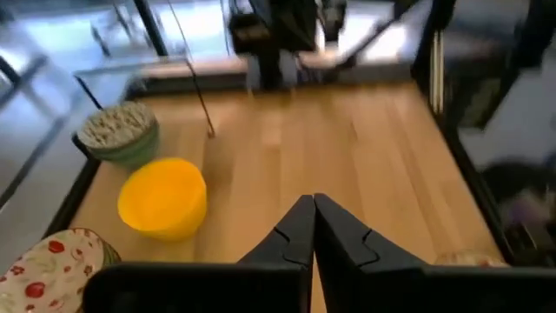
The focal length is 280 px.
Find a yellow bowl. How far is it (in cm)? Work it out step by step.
Position in the image: (162, 194)
Endpoints: (119, 199), (205, 199)
Apparent size = 205 − 119 = 86 px
Physical size ≈ 12.4 cm
Depth = focal length × physical size ÷ apparent size = 280 × 12.4 ÷ 86 = 40.4 cm
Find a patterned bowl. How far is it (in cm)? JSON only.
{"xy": [43, 282], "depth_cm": 31.7}
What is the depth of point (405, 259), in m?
0.059
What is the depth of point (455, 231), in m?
0.468
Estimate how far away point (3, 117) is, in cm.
218.7
